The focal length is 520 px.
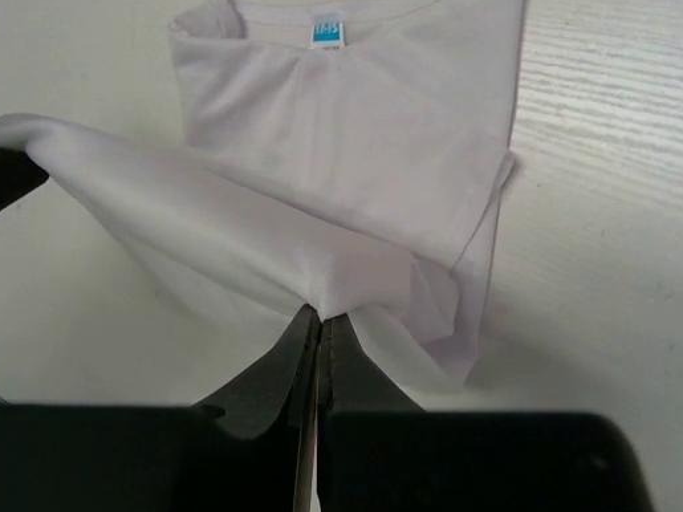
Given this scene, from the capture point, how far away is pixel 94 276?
0.44m

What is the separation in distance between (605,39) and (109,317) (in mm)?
406

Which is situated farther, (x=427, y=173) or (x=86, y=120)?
(x=86, y=120)

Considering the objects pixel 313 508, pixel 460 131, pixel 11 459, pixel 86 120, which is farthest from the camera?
pixel 86 120

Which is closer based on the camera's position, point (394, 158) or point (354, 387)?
point (354, 387)

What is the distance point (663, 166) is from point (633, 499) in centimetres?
24.4

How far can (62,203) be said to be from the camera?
0.46 m

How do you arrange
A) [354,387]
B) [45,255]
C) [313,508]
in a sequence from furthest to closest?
[45,255] > [354,387] > [313,508]

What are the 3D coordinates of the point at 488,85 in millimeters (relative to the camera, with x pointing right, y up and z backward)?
(76, 88, -266)

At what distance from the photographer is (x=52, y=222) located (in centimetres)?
46.7

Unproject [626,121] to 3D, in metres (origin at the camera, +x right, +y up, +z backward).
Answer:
(0.131, 0.062, -0.236)

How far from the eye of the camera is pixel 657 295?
237 millimetres

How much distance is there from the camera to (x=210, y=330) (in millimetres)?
380

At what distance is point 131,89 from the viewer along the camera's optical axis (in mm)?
399

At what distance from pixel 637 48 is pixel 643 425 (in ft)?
0.58

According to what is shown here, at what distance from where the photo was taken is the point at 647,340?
24.0 centimetres

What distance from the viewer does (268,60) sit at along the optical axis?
1.092 feet

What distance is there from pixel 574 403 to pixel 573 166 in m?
0.12

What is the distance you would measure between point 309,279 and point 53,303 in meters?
0.41

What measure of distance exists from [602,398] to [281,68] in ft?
0.86

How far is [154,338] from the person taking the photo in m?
0.41

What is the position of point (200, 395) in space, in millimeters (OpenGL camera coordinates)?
(-106, -106, -392)

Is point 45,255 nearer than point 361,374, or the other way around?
point 361,374
